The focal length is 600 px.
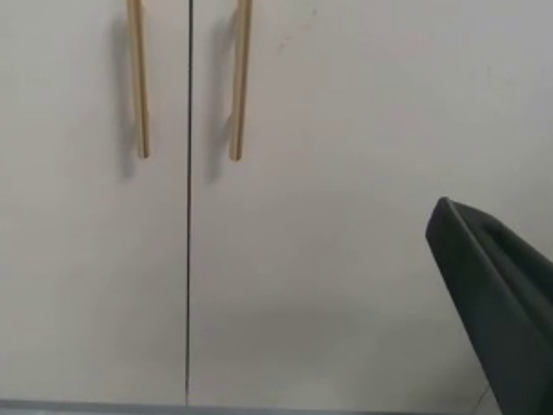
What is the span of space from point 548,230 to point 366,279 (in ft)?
0.567

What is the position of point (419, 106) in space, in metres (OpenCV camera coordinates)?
(0.110, -0.079, 0.507)

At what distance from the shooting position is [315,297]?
2.165 ft

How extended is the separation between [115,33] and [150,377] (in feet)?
1.531

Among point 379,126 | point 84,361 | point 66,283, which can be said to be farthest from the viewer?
point 84,361

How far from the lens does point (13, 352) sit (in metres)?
0.679

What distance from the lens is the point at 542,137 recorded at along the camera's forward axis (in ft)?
1.773

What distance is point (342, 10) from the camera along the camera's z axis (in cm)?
44.3

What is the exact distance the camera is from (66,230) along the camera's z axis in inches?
21.98

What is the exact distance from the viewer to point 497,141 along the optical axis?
21.20 inches

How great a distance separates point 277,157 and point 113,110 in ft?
0.476

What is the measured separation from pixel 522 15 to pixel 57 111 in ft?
1.154

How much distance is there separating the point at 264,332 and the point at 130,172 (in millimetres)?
275

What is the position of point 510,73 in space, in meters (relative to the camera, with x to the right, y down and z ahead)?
(0.173, -0.100, 0.496)

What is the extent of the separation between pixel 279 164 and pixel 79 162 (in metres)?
0.175

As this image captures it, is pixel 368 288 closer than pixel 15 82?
No

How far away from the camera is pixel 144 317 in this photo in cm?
65.8

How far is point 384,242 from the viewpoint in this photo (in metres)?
0.611

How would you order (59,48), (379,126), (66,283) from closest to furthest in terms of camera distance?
(59,48), (379,126), (66,283)

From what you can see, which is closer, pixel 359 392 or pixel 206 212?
pixel 206 212

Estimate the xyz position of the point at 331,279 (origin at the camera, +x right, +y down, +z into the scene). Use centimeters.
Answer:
(5.6, 7.6, 64.1)

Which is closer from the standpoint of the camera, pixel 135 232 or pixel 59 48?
pixel 59 48

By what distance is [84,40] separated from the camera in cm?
43.3
